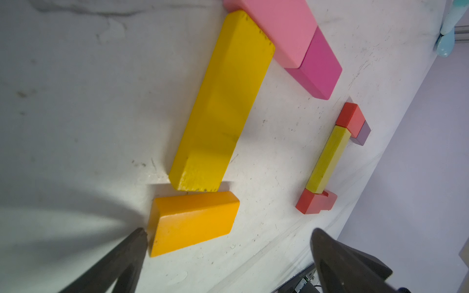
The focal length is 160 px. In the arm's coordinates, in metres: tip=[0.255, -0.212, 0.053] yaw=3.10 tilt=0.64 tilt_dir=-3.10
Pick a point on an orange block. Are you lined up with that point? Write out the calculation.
Orange block: pixel (195, 223)
Going straight down, the gripper lands at: (211, 213)
Offset right in the image ≈ -0.012 m
Offset up in the image ≈ 0.000 m
Image right, in the arm's axes = (cos(yaw), sin(yaw)) = (cos(3.10), sin(3.10)) = (-0.999, 0.042)
Image up, in the arm's axes = (-sin(yaw), cos(yaw)) = (-0.042, -0.999)
Move = offset right * image right + offset up * image up = -0.012 * (-0.999, 0.042) + 0.000 * (-0.042, -0.999) = (0.012, -0.001) m
Goal = tip + move = (0.255, -0.212) + (0.012, -0.001) = (0.267, -0.213) m
Length of the move = sqrt(0.012^2 + (-0.001)^2) = 0.012 m
Lined up (within 0.02 m)? 0.012 < 0.02, so yes
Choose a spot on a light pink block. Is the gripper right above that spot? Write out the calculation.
Light pink block: pixel (279, 30)
Going straight down, the gripper lands at: (211, 213)
Offset right in the image ≈ 0.047 m
Offset up in the image ≈ 0.102 m
Image right, in the arm's axes = (cos(yaw), sin(yaw)) = (cos(3.10), sin(3.10)) = (-0.999, 0.042)
Image up, in the arm's axes = (-sin(yaw), cos(yaw)) = (-0.042, -0.999)
Move = offset right * image right + offset up * image up = 0.047 * (-0.999, 0.042) + 0.102 * (-0.042, -0.999) = (-0.051, -0.100) m
Goal = tip + move = (0.255, -0.212) + (-0.051, -0.100) = (0.204, -0.312) m
Length of the move = sqrt((-0.051)^2 + (-0.100)^2) = 0.112 m
Lined up (within 0.02 m)? 0.112 >= 0.02, so no
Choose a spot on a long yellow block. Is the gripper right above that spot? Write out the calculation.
Long yellow block: pixel (223, 101)
Going straight down, the gripper lands at: (211, 213)
Offset right in the image ≈ 0.009 m
Offset up in the image ≈ 0.069 m
Image right, in the arm's axes = (cos(yaw), sin(yaw)) = (cos(3.10), sin(3.10)) = (-0.999, 0.042)
Image up, in the arm's axes = (-sin(yaw), cos(yaw)) = (-0.042, -0.999)
Move = offset right * image right + offset up * image up = 0.009 * (-0.999, 0.042) + 0.069 * (-0.042, -0.999) = (-0.012, -0.069) m
Goal = tip + move = (0.255, -0.212) + (-0.012, -0.069) = (0.243, -0.281) m
Length of the move = sqrt((-0.012)^2 + (-0.069)^2) = 0.070 m
Lined up (within 0.02 m)? 0.070 >= 0.02, so no
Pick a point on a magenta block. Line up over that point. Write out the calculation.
Magenta block: pixel (317, 68)
Going straight down, the gripper lands at: (211, 213)
Offset right in the image ≈ 0.095 m
Offset up in the image ≈ 0.084 m
Image right, in the arm's axes = (cos(yaw), sin(yaw)) = (cos(3.10), sin(3.10)) = (-0.999, 0.042)
Image up, in the arm's axes = (-sin(yaw), cos(yaw)) = (-0.042, -0.999)
Move = offset right * image right + offset up * image up = 0.095 * (-0.999, 0.042) + 0.084 * (-0.042, -0.999) = (-0.098, -0.080) m
Goal = tip + move = (0.255, -0.212) + (-0.098, -0.080) = (0.157, -0.292) m
Length of the move = sqrt((-0.098)^2 + (-0.080)^2) = 0.127 m
Lined up before moving (within 0.02 m)? 0.127 >= 0.02, so no
